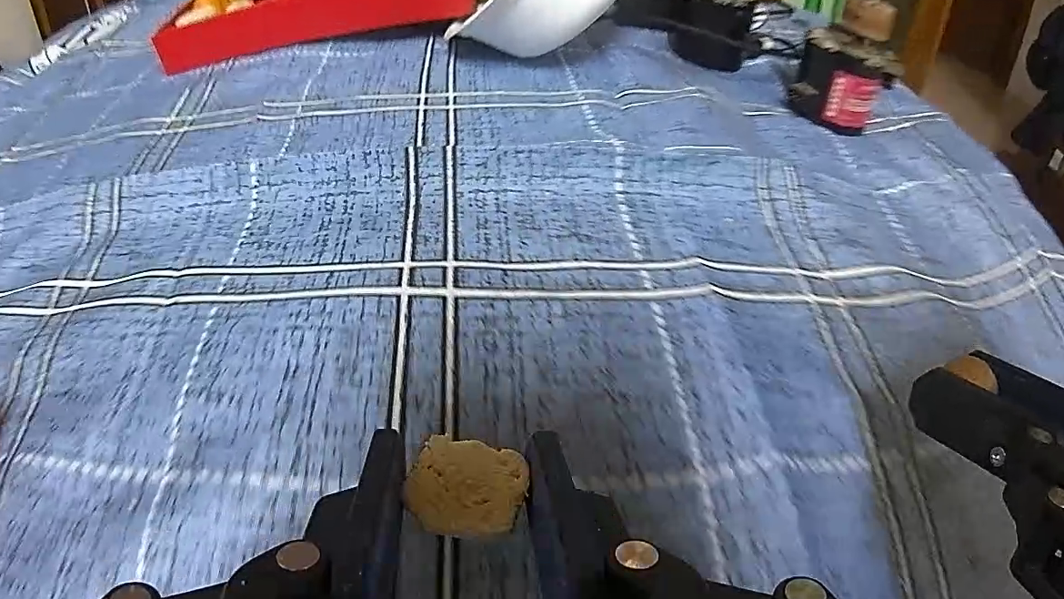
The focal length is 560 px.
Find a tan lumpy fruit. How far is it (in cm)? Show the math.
Location: (466, 487)
Endpoints: (456, 537), (476, 439)
Size in pixels = sqrt((476 - 456)**2 + (537 - 439)**2) = 100 px
Actual size ~ 2.0 cm
Distance from the camera = focal length * actual size / size in pixels = 560 * 2.0 / 100 = 11.2 cm
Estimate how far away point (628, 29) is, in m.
0.364
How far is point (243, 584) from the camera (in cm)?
6.9
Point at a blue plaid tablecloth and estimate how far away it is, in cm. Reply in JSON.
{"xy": [432, 208], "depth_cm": 22.3}
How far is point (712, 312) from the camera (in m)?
0.182
